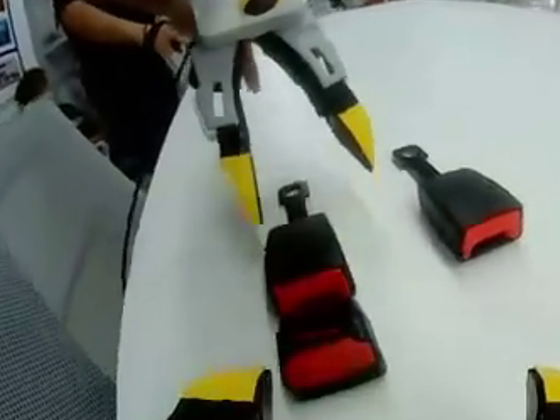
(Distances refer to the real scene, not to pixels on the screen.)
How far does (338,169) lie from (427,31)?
0.700 metres

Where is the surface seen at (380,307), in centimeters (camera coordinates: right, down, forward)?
(5.9, 6.0, 20.5)

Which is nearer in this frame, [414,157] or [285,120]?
[414,157]

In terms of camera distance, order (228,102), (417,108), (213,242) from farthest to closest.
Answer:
(417,108) > (213,242) > (228,102)

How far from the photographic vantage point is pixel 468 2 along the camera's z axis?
3.982 ft

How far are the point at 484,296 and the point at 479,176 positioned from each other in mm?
94

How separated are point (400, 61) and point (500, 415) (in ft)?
2.051

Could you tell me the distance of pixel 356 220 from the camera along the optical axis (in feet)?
0.914

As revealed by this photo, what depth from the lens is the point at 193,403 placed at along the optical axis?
8.8 centimetres

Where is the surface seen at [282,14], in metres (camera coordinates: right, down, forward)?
(-0.006, -0.134, 0.222)

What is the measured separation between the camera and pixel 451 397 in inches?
5.62

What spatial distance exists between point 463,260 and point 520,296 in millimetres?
47

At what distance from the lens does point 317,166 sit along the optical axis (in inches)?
14.58

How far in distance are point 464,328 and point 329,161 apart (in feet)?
0.779

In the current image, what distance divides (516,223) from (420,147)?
150 mm

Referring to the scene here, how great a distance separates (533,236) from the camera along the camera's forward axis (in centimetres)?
19.6

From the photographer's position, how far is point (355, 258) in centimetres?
24.5

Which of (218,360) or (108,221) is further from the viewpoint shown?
(108,221)

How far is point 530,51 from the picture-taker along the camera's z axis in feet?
1.646

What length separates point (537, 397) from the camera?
6.9 centimetres

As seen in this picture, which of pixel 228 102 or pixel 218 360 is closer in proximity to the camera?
pixel 218 360

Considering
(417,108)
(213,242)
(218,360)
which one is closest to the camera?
(218,360)

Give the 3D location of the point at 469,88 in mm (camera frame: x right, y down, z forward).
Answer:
(251, -173, 420)
